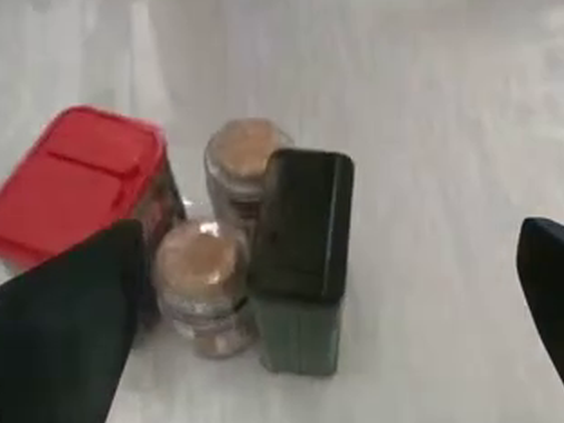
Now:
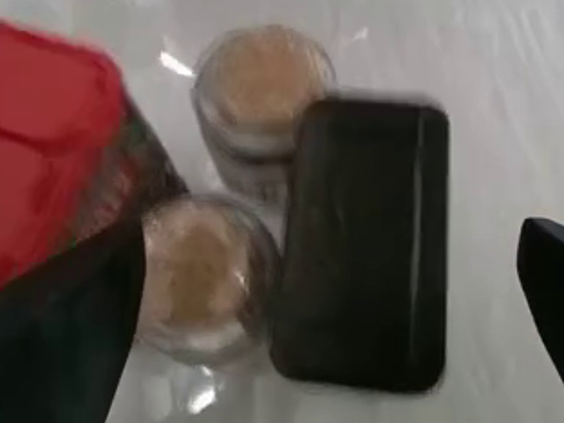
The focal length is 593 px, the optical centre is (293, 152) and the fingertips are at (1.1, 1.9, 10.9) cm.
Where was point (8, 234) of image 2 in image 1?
[98, 222]
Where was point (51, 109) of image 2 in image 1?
[124, 155]
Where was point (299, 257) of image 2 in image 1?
[261, 242]
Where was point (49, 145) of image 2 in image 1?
[123, 176]
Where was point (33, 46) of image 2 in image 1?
[111, 121]
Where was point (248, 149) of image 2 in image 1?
[235, 194]
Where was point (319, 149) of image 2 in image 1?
[277, 178]
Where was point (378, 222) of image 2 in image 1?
[310, 218]
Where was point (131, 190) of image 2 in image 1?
[160, 221]
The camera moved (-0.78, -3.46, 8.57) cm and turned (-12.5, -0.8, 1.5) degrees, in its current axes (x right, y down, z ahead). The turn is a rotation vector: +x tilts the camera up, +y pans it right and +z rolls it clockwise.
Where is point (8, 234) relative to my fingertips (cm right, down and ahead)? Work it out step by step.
Same point in image 1: (98, 222)
Lens distortion: small
Without the rotation = (98, 222) rotated by (12.5, 0.8, -1.5) degrees = (108, 97)
Shift in y = 97 - 234 = -137 px
Pixels from centre = 97 - 152 = -55 px
Depth = (focal length * move down - pixels from centre * move ahead) / shift = (593 * (-3.46) - (-55) * 8.57) / (-137) = (-2051.78 - (-471.35)) / (-137) = -1580.43 / (-137) = 11.5 cm
Right of the camera = (x - centre x) * depth / focal length = (8 - 293) * 11.5 / 593 = -5.5 cm
Down from the camera = (y - centre y) * depth / focal length = (234 - 152) * 11.5 / 593 = 1.6 cm
From the fingertips = (right, down, depth) - fingertips = (-5.5, 1.6, 11.5) - (1.1, 1.9, 10.9) = (-6.6, -0.3, 0.6) cm
Would the fingertips close on that exact spot? no
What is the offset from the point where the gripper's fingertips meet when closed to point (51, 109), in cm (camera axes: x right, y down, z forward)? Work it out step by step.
Same point in image 1: (124, 155)
Lens distortion: small
Without the rotation = (124, 155) rotated by (12.5, 0.8, -1.5) degrees = (128, 28)
Shift in y = 28 - 109 = -81 px
Pixels from centre = 28 - 152 = -124 px
Depth = (focal length * move down - pixels from centre * move ahead) / shift = (593 * (-3.46) - (-124) * 8.57) / (-81) = (-2051.78 - (-1062.68)) / (-81) = -989.1 / (-81) = 12.2 cm
Right of the camera = (x - centre x) * depth / focal length = (51 - 293) * 12.2 / 593 = -5.0 cm
Down from the camera = (y - centre y) * depth / focal length = (109 - 152) * 12.2 / 593 = -0.9 cm
From the fingertips = (right, down, depth) - fingertips = (-5.0, -0.9, 12.2) - (1.1, 1.9, 10.9) = (-6.1, -2.8, 1.3) cm
Would the fingertips close on that exact spot? no
